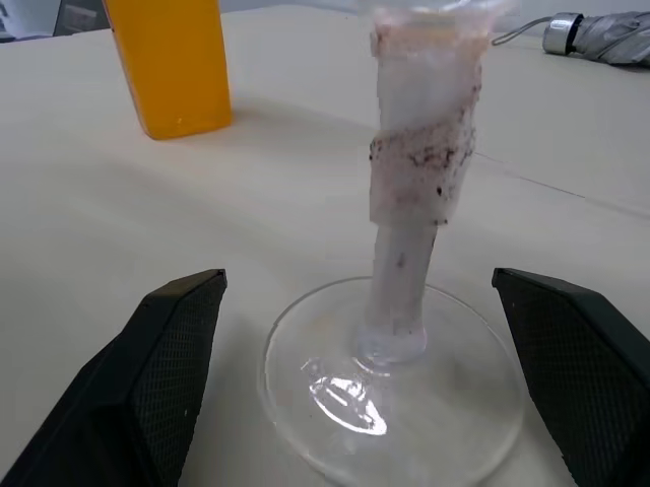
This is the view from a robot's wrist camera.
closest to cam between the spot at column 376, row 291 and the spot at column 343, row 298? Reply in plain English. That's the spot at column 376, row 291.
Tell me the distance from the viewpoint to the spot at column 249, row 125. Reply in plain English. Estimated at 25 cm.
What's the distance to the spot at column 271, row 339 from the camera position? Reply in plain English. It's roughly 11 cm from the lens.
